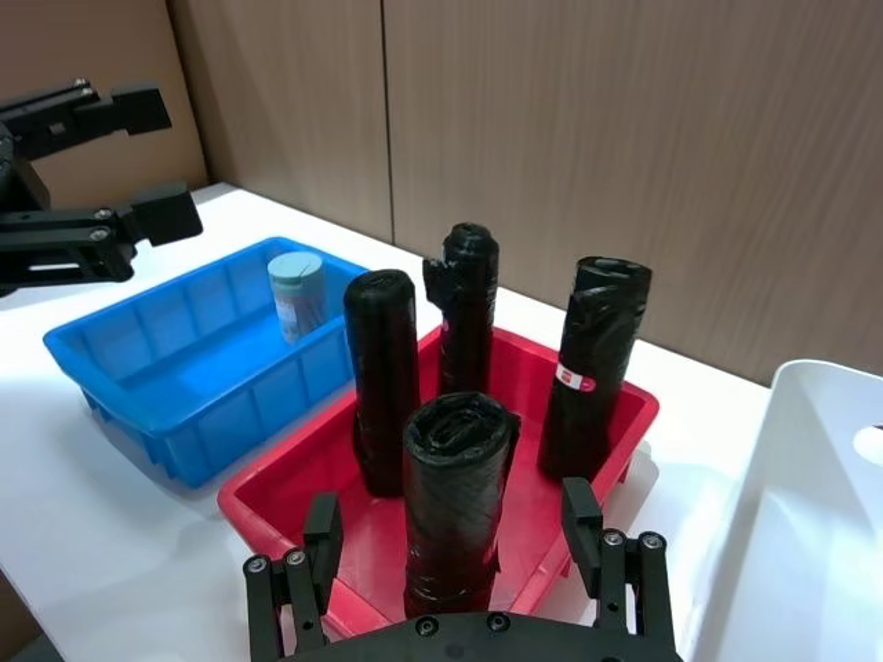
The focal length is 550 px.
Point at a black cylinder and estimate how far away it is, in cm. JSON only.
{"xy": [454, 498], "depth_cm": 21.6}
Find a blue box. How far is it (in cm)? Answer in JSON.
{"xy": [152, 360], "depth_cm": 49.7}
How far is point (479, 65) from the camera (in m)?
0.520
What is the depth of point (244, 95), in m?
0.750
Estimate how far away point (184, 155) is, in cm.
83.4
